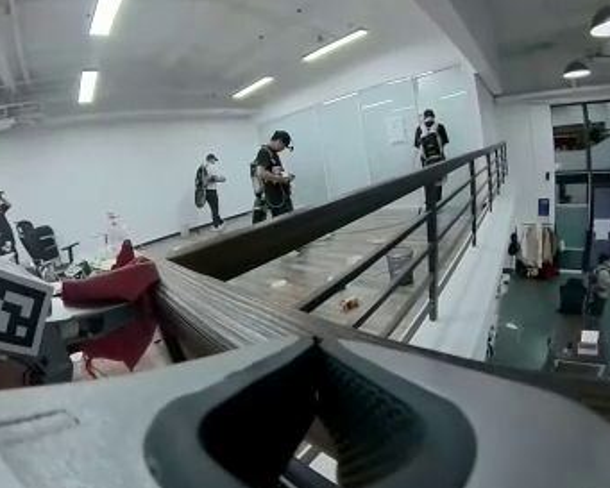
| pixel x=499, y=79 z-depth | 4150 millimetres |
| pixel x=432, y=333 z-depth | 1392 millimetres |
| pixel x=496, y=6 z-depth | 2751 millimetres |
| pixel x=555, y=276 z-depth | 5402 millimetres |
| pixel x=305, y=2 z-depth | 3154 millimetres |
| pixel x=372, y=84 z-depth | 4278 millimetres |
